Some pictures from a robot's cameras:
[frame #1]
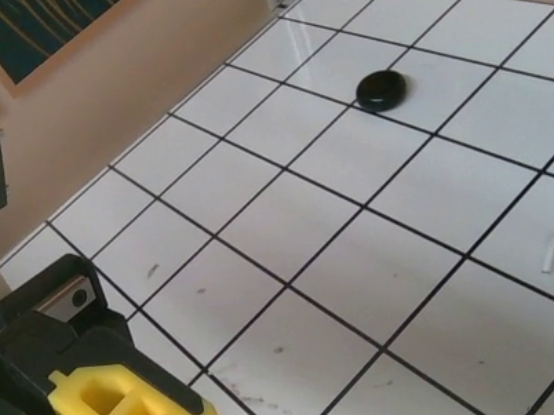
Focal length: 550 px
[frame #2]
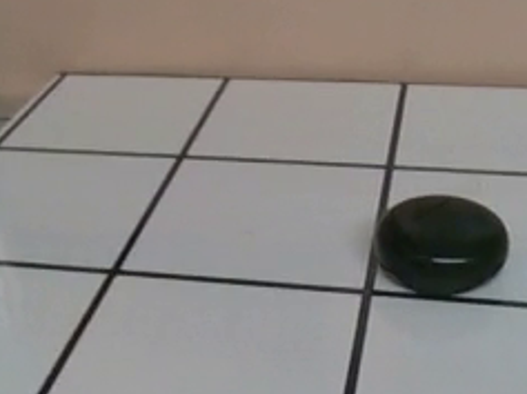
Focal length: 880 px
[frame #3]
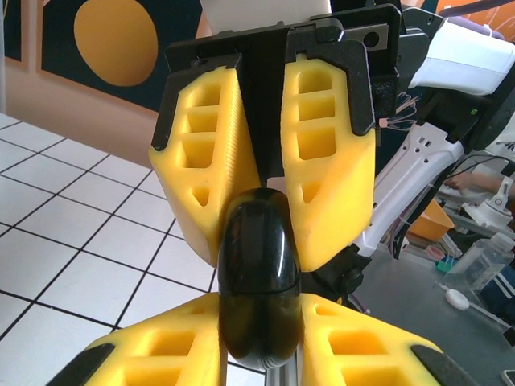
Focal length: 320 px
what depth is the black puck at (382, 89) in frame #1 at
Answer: 537mm
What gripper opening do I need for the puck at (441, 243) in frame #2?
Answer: 49mm
